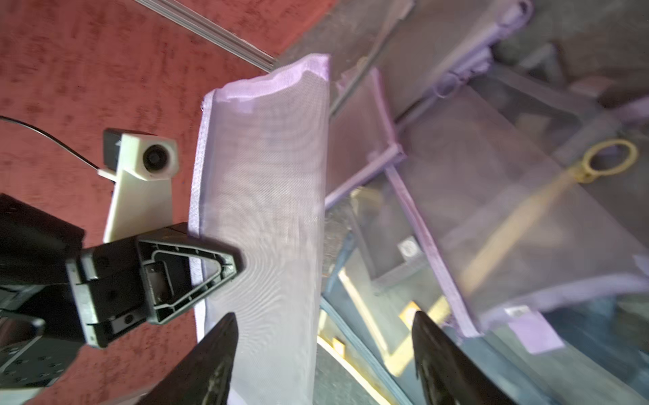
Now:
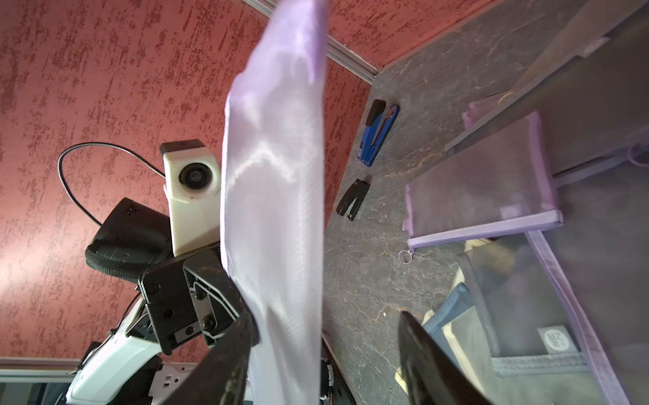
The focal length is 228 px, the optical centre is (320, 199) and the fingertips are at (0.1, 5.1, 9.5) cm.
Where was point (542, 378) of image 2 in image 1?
[403, 284]
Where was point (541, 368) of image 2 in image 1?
[402, 275]
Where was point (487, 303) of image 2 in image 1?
[364, 238]
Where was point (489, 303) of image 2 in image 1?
[366, 237]
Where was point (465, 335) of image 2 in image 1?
[356, 275]
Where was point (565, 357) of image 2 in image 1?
[415, 260]
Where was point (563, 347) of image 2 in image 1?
[413, 252]
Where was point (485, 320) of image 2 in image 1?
[365, 253]
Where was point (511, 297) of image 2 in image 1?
[381, 227]
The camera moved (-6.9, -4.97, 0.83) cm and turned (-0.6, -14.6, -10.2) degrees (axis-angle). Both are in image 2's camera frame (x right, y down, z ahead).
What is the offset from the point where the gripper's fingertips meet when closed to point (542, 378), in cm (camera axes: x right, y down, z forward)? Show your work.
Match in image 1: (403, 284)
Lens distortion: small
Without the rotation = (403, 284) rotated by (0.6, 14.6, 10.2) degrees = (457, 313)
Shift in x = 457 - 542 = -85 px
Pixels from centre = 457 - 320 = 137 px
Depth = (focal length * move right - pixels from centre * move ahead) / shift = (228 * (-6.9) - 137 * 0.83) / (-85) = (-1573.2 - 113.71) / (-85) = -1686.91 / (-85) = 19.8 cm
Right of the camera ≈ 19.4 cm
Down from the camera ≈ 14.7 cm
From the fingertips = (right, down, depth) - fingertips = (19.4, 14.7, 19.8) - (0.1, 5.1, 9.5) = (19.3, 9.6, 10.3) cm
Between the fingers? no
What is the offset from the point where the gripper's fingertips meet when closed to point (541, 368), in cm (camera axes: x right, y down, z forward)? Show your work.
Match in image 1: (402, 275)
Lens distortion: small
Without the rotation = (402, 275) rotated by (0.6, 14.6, 10.2) degrees = (458, 303)
Shift in x = 458 - 541 = -83 px
Pixels from centre = 458 - 320 = 138 px
Depth = (focal length * move right - pixels from centre * move ahead) / shift = (228 * (-6.9) - 138 * 0.83) / (-83) = (-1573.2 - 114.54) / (-83) = -1687.74 / (-83) = 20.3 cm
Right of the camera ≈ 19.8 cm
Down from the camera ≈ 14.2 cm
From the fingertips = (right, down, depth) - fingertips = (19.8, 14.2, 20.3) - (0.1, 5.1, 9.5) = (19.7, 9.1, 10.8) cm
Between the fingers? no
